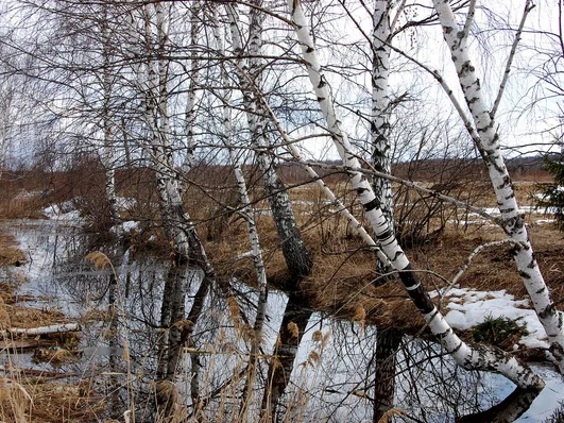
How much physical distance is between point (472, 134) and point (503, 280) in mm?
4141

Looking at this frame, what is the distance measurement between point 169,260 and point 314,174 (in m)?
8.59

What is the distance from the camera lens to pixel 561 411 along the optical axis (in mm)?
3973

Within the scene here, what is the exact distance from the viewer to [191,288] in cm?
889

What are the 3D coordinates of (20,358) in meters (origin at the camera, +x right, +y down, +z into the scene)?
(-2.48, 1.40, 5.09)

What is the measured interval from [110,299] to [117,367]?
123 inches

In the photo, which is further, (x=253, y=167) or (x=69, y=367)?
(x=253, y=167)

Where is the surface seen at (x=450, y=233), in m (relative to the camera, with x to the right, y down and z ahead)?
(3.02, 0.39, 9.60)

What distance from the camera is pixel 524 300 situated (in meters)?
5.86

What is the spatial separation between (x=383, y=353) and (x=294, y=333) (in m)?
2.49

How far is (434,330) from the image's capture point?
3.41m

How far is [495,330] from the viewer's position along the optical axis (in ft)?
17.3

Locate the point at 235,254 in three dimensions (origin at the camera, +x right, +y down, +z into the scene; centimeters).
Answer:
(-90, 83, 1036)

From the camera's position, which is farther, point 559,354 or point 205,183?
point 205,183

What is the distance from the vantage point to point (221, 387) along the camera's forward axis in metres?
3.62

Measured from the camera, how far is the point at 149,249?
13061 millimetres

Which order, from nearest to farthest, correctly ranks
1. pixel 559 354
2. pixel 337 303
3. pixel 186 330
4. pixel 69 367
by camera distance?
pixel 559 354 → pixel 69 367 → pixel 186 330 → pixel 337 303

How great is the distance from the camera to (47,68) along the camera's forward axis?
23.9 feet

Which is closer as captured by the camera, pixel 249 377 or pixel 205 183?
pixel 249 377

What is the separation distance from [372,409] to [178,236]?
728 cm

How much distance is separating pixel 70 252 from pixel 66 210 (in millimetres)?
4733

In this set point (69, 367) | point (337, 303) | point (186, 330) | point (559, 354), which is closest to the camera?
point (559, 354)

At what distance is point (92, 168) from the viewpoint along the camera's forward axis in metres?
9.00
